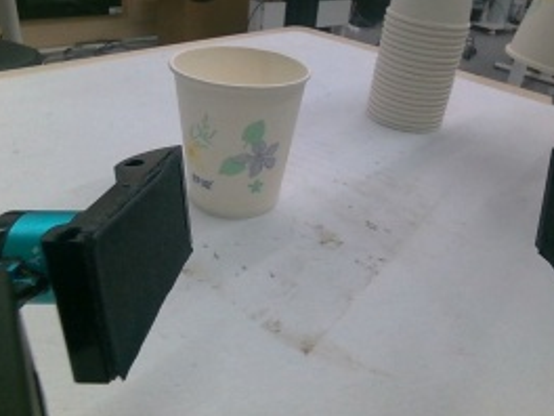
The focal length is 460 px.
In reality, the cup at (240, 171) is 5.7cm wide.
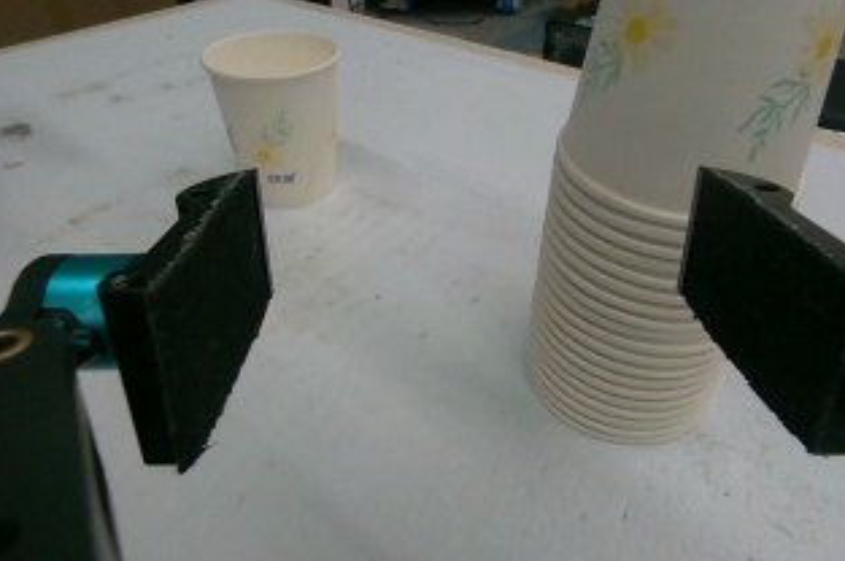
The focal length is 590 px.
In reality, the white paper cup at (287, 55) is 5.6cm wide.
